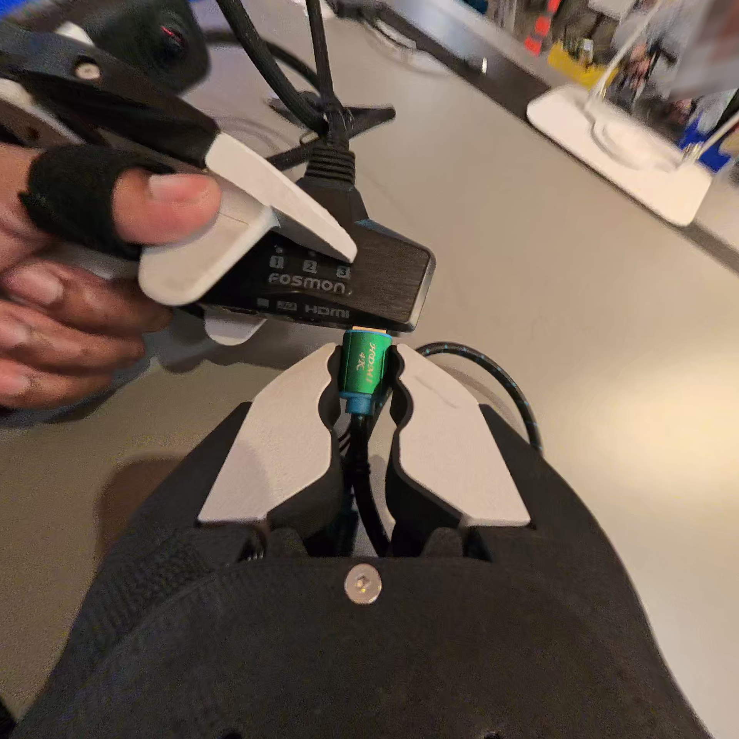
- How far is the spot at (559,167) from me, looking through this camera (millimeters)?
- Approx. 333 millimeters.
- How far is the green plug at pixel (363,368) from me, looking through this camera (millimeters)?
- Approx. 120 millimeters.
- How far is the grey table at pixel (560,320) from me, looking through this camera (millimeters)?
- Approx. 243 millimeters.
- How far is the spot at (108,119) from me, looking through this camera (millimeters)?
- Approx. 96 millimeters.
- How far is the spot at (397,276) from me, looking through this camera (millimeters)?
- Approx. 124 millimeters.
- How far is the spot at (305,458) from me, looking through this camera (millimeters)?
- Approx. 76 millimeters.
- whether the spot at (35,375) is farther from the viewer than the spot at (380,58)
Write 1 for yes and 0 for no.
- 0
